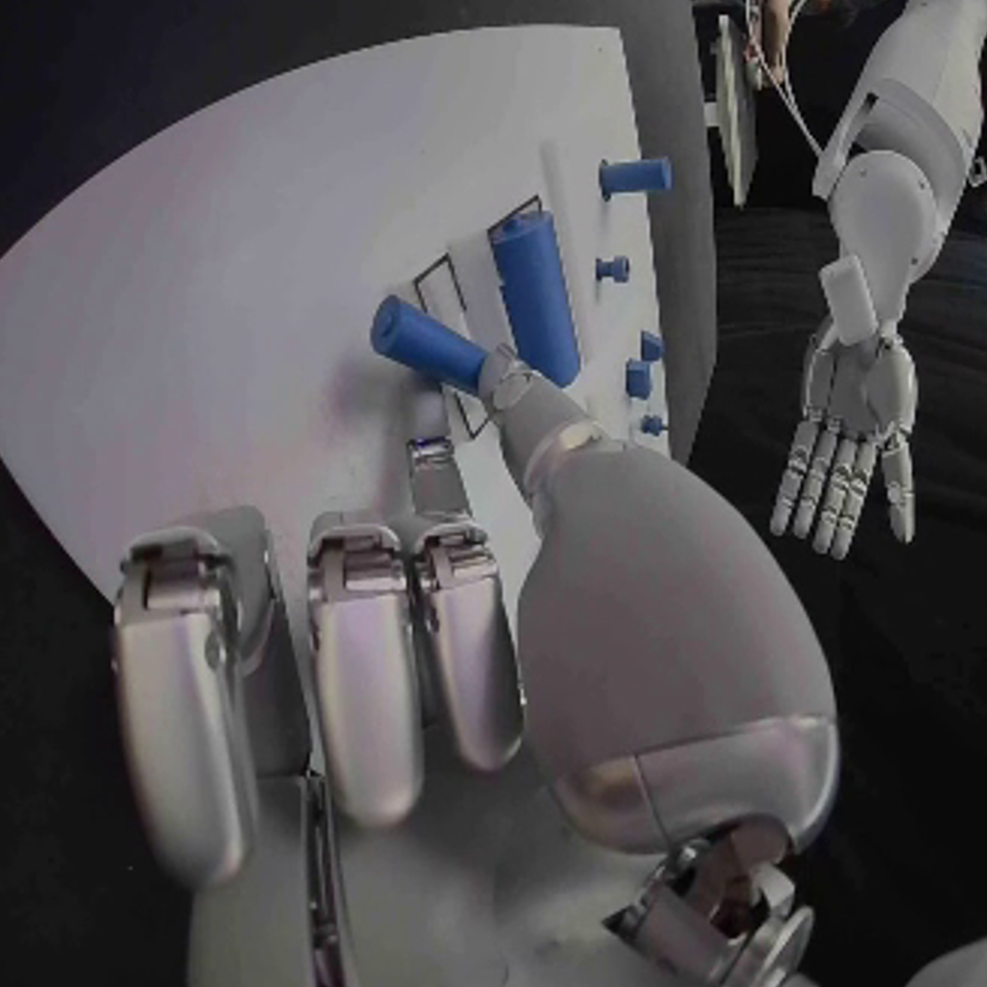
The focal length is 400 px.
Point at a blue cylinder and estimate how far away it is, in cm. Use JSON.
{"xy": [528, 260], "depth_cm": 14.5}
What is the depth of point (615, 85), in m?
0.247
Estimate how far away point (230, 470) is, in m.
0.092
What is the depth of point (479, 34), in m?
0.140
